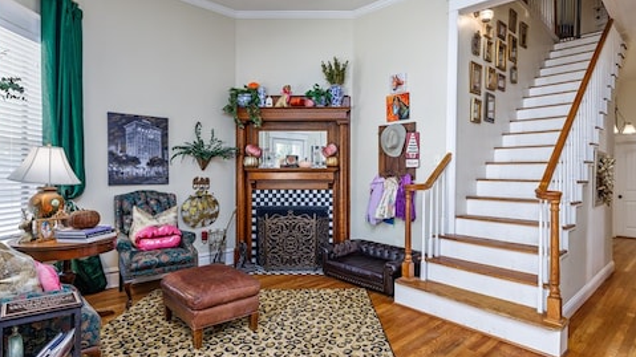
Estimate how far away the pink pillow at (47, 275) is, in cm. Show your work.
Endpoints: (45, 263), (52, 291)
Real size: about 16.4 cm
Apparent size = sqrt((52 - 45)^2 + (291 - 263)^2) = 29 px
Focal length: about 380 px
Depth = focal length * real size / apparent size = 380 * 16.4 / 29 = 214.9 cm
